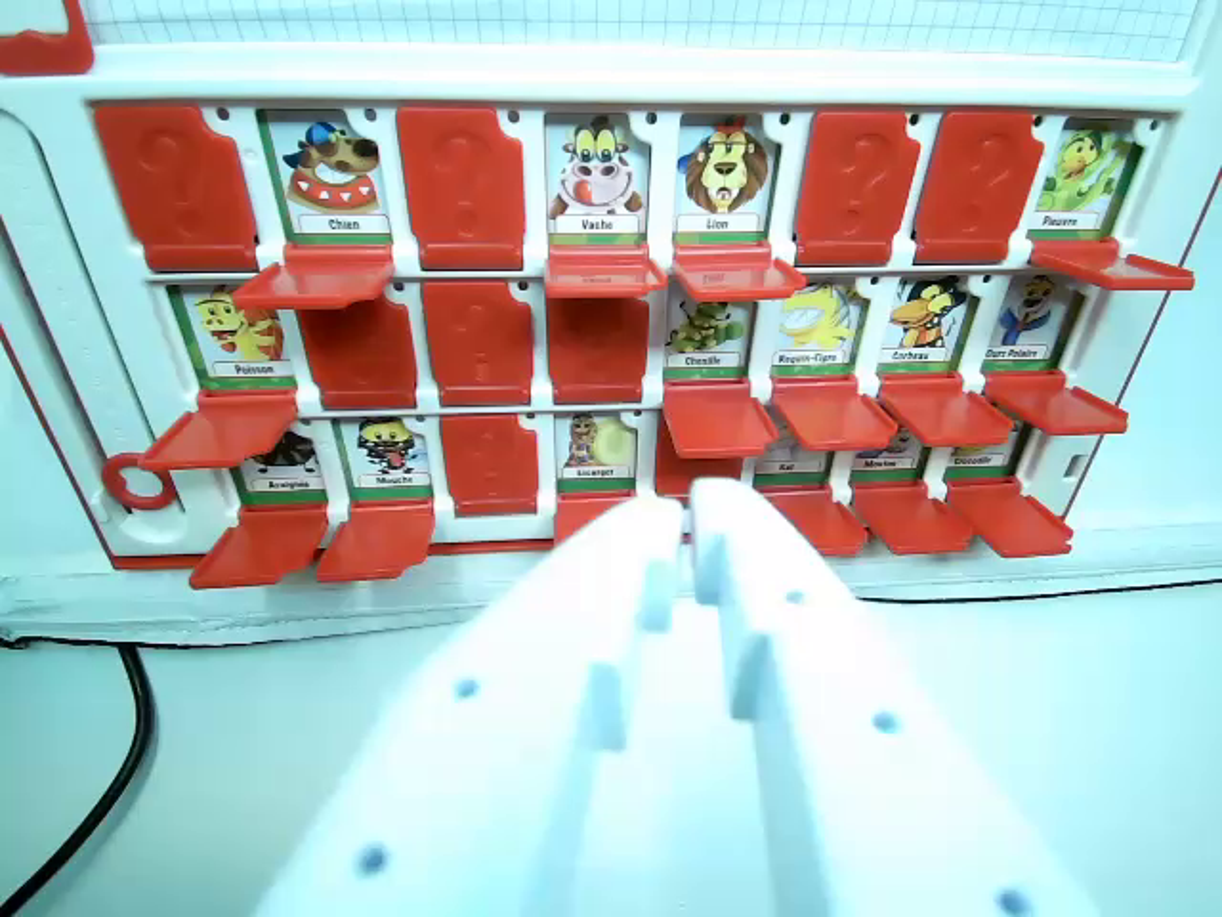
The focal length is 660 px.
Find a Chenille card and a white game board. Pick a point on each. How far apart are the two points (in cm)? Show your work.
Chenille card: pixel (705, 329), depth ≈ 19.0 cm
White game board: pixel (629, 81), depth ≈ 14.8 cm
Difference across the image ≈ 5.4 cm
Depth difference = 19.0 - 14.8 = 4.2 cm
Straight-line distance = sqrt(difference across the image^2 + depth difference^2) = sqrt(5.4^2 + 4.2^2) = 6.8 cm
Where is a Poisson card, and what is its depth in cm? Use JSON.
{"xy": [239, 335], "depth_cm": 18.0}
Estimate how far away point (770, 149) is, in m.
0.164
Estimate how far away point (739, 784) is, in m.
0.235
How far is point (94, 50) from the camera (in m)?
0.139
